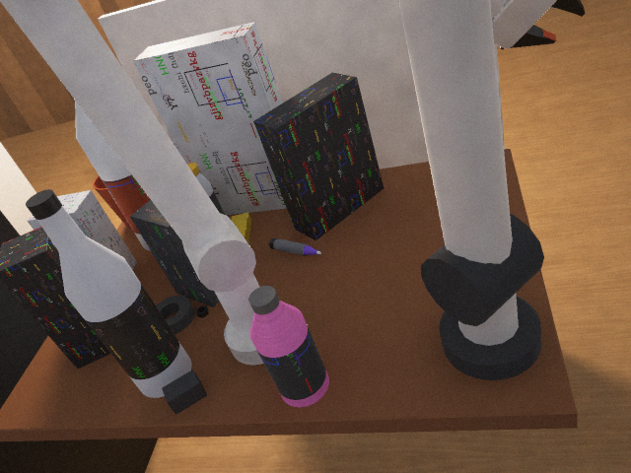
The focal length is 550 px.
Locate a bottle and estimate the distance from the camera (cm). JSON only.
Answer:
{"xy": [287, 349], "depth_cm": 58.2}

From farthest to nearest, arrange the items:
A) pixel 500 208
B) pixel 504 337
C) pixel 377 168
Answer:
pixel 377 168
pixel 504 337
pixel 500 208

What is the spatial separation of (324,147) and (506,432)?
96.0 centimetres

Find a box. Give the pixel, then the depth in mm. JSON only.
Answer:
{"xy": [218, 110], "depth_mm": 871}

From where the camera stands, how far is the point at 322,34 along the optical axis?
42.96 inches

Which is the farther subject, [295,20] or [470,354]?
[295,20]

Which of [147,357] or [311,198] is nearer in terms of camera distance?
[147,357]

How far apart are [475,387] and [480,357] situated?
0.04 m

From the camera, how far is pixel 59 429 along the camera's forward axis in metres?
0.72

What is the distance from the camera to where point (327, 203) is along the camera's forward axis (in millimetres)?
869

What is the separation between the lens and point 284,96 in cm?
118.9

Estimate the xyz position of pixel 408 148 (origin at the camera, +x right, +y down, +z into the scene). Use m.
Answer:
(0.210, -0.199, 1.230)

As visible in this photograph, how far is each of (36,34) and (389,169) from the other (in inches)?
25.41

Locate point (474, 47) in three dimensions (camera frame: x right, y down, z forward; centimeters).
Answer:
(11.6, -13.8, 39.9)

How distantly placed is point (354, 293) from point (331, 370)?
0.427 feet

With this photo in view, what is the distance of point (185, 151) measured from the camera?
3.071 ft

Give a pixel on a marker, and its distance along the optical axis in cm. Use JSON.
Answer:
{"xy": [292, 247], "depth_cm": 85.9}

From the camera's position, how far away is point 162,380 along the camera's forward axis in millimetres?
701

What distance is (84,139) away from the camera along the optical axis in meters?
0.85

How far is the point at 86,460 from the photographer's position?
53.80 inches
